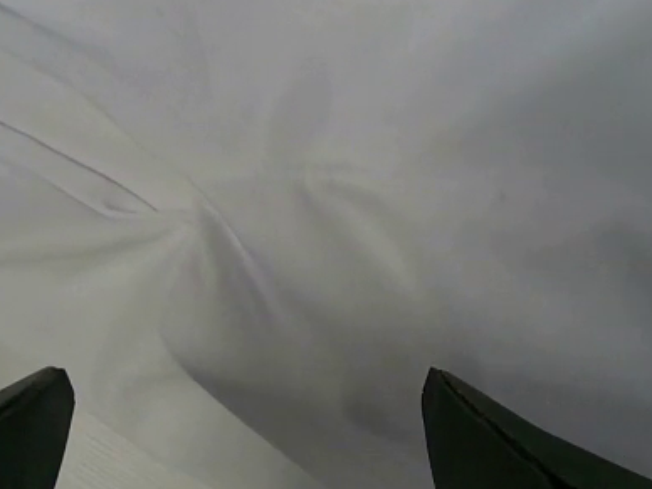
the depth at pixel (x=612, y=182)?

About 14.9 centimeters

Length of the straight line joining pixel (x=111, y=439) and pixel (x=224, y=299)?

About 9.1 centimeters

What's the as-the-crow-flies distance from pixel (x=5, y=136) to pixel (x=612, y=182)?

About 19.7 centimeters

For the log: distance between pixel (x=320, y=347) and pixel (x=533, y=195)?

About 7.4 centimeters

